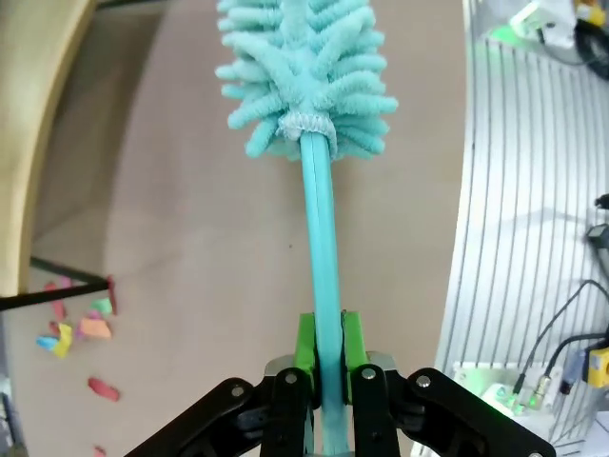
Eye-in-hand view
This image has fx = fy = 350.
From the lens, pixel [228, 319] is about 0.368 m away.
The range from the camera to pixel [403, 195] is 0.369 m.
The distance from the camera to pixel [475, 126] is 0.517 m.
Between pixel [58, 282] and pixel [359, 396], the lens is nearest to pixel [359, 396].
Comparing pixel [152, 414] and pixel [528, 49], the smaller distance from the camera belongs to pixel [152, 414].
